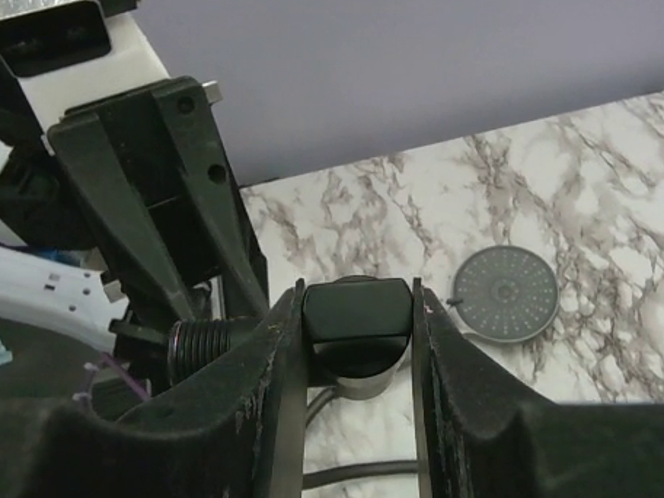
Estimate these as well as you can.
Seen from the camera, the surface at 501,136 lies at a depth of 80 centimeters.
The vector from the surface at 248,361 to the surface at 420,329 has a length of 4 centimeters.
The camera is separated from the surface at 434,118 by 81 centimeters.
